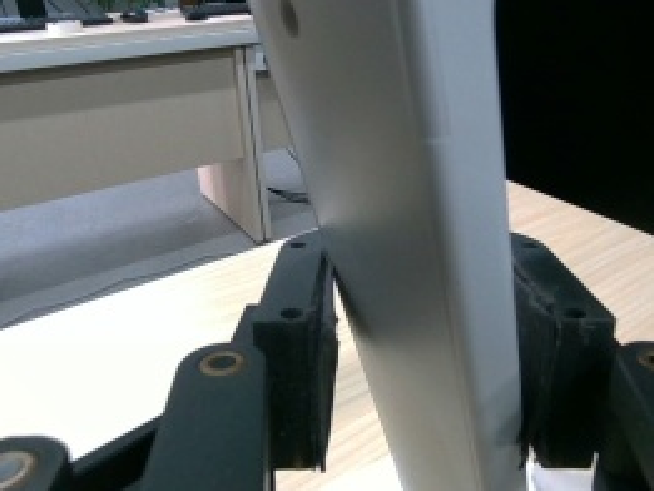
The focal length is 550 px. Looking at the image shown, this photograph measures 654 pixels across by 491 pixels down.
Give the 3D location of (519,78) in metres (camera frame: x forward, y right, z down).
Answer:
(1.428, 0.523, -0.451)

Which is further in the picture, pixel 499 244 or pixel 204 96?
pixel 204 96

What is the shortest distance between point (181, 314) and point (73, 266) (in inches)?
64.04

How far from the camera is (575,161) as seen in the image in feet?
4.392

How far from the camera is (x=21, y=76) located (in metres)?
1.404

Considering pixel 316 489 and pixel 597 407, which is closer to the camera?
pixel 597 407

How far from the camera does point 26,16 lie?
70.39 inches

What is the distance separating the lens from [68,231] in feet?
7.170

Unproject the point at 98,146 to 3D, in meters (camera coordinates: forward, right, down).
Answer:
(1.577, -0.640, -0.281)

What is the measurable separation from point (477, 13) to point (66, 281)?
6.587ft

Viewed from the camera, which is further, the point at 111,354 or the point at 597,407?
the point at 111,354

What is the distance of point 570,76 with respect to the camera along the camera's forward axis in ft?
4.245

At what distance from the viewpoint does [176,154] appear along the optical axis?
5.588ft

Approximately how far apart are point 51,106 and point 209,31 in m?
0.468

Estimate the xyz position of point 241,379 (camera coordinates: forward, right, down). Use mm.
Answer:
(73, -11, 18)

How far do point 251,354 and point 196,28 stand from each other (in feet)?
5.414

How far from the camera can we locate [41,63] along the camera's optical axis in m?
1.381

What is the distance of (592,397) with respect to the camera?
3.08 inches

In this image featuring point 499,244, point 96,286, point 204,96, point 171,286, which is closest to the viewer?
point 499,244

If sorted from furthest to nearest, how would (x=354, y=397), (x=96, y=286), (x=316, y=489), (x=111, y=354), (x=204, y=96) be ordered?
1. (x=96, y=286)
2. (x=204, y=96)
3. (x=111, y=354)
4. (x=354, y=397)
5. (x=316, y=489)

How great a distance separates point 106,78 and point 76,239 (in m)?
0.830

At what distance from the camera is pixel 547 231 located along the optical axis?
57.2 centimetres

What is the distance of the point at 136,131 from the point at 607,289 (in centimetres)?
144.0
